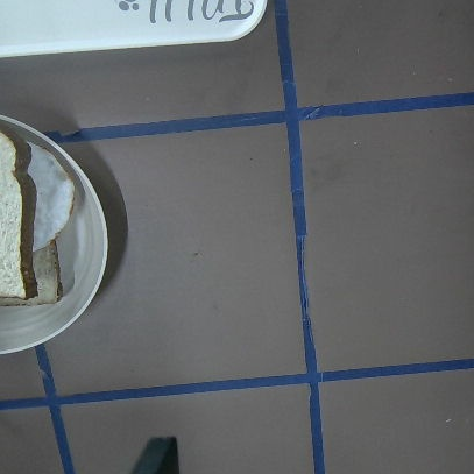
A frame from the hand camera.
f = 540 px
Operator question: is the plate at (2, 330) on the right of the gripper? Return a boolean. False
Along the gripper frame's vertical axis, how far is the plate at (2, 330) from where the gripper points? 1.9 inches down.
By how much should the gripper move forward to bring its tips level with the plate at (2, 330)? 12.4 inches.
